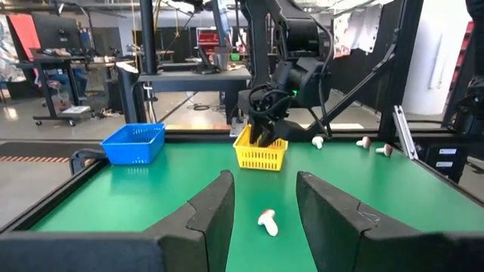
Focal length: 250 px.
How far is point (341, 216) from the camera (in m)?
0.07
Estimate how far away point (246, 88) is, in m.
1.01
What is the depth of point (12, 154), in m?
2.59
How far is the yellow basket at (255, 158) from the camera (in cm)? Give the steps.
Actual size ~ 11.4 cm
Edges: (234, 142), (282, 161)
Size in the image = sqrt((282 - 234)**2 + (161 - 142)**2) = 52 px
Depth = focal length * actual size / size in the image = 250 * 11.4 / 52 = 54.8 cm
